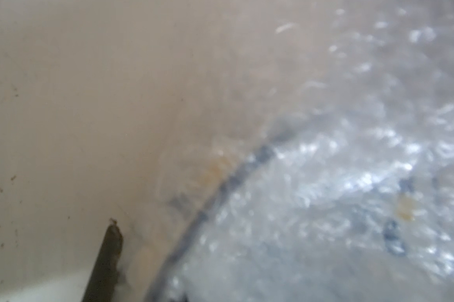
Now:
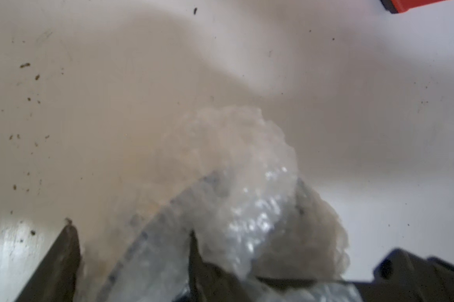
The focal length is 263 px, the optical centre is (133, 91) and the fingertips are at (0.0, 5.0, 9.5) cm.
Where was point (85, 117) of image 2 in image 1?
[59, 143]
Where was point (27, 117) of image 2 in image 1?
out of view
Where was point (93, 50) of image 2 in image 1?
[53, 57]
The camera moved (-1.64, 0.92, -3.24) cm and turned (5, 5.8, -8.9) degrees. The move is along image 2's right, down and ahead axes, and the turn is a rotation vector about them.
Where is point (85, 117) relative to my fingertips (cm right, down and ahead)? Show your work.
Match in image 1: (59, 143)
Lens distortion: small
Without the rotation = (59, 143) rotated by (-5, -5.8, 8.9) degrees = (18, 155)
Disparity in x = 18 - 85 = -67 px
Pixels from centre = 18 - 133 = -115 px
Depth = (focal length · move right - pixels from centre · move ahead) / disparity = (263 · (-1.64) - (-115) · (-3.24)) / (-67) = (-431.32 - 372.6) / (-67) = -803.92 / (-67) = 12.0 cm
Right of the camera = (x - centre x) · depth / focal length = (85 - 133) · 12.0 / 263 = -2.2 cm
Down from the camera = (y - centre y) · depth / focal length = (117 - 91) · 12.0 / 263 = 1.2 cm
From the fingertips = (right, down, depth) - fingertips = (-2.2, 1.2, 12.0) - (0.0, 5.0, 9.5) = (-2.2, -3.8, 2.5) cm
Would the fingertips close on that exact spot? no
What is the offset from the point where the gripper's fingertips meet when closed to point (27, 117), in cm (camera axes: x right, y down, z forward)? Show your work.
Match in image 1: out of view, so can't triangulate
Estimated depth ≈ 11.0 cm
Right of the camera = (x - centre x) · depth / focal length = (27 - 133) · 11.0 / 263 = -4.4 cm
Down from the camera = (y - centre y) · depth / focal length = (117 - 91) · 11.0 / 263 = 1.1 cm
From the fingertips = (right, down, depth) - fingertips = (-4.4, 1.1, 11.0) - (0.0, 5.0, 9.5) = (-4.4, -3.9, 1.5) cm
Would the fingertips close on that exact spot? no
